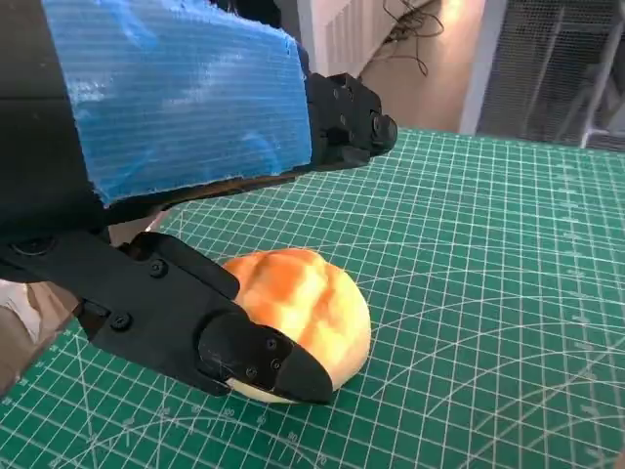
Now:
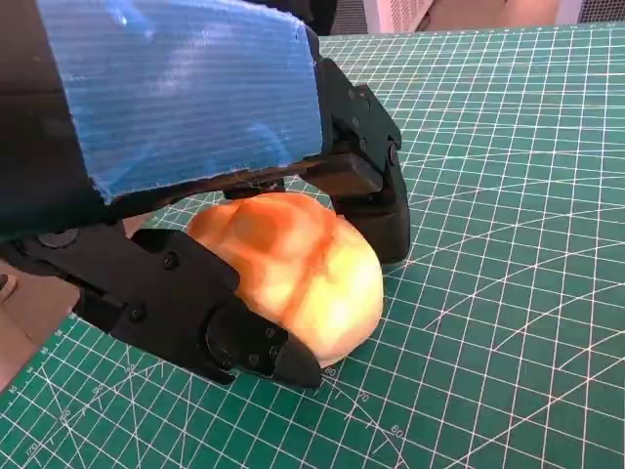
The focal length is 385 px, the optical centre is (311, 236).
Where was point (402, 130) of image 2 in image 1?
[350, 213]
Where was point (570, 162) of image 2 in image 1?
[481, 256]
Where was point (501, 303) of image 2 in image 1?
[431, 375]
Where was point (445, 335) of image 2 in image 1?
[389, 403]
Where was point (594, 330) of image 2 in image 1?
[498, 398]
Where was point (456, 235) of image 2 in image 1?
[396, 314]
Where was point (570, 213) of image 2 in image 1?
[481, 299]
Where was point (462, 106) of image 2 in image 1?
[399, 196]
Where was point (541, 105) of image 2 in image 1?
[460, 203]
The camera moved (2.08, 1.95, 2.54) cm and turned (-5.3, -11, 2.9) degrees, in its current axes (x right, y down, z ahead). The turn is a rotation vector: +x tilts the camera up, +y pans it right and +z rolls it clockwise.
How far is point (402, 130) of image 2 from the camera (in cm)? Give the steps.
In image 1: (350, 213)
Lens distortion: small
Corrected for the turn = (350, 213) rotated by (5.3, 11, -2.9) degrees = (426, 171)
Parallax in y = 171 - 130 = 41 px
Pixels from centre = 171 - 236 = -65 px
Depth = (focal length * move down - pixels from centre * move ahead) / parallax = (385 * 1.95 - (-65) * 2.54) / 41 = (750.75 - (-165.1)) / 41 = 915.85 / 41 = 22.3 cm
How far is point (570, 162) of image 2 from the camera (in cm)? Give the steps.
In image 1: (481, 256)
Lens distortion: small
Corrected for the turn = (481, 256) rotated by (5.3, 11, -2.9) degrees = (579, 209)
Parallax in y = 209 - 162 = 47 px
Pixels from centre = 209 - 236 = -27 px
Depth = (focal length * move down - pixels from centre * move ahead) / parallax = (385 * 1.95 - (-27) * 2.54) / 47 = (750.75 - (-68.58)) / 47 = 819.33 / 47 = 17.4 cm
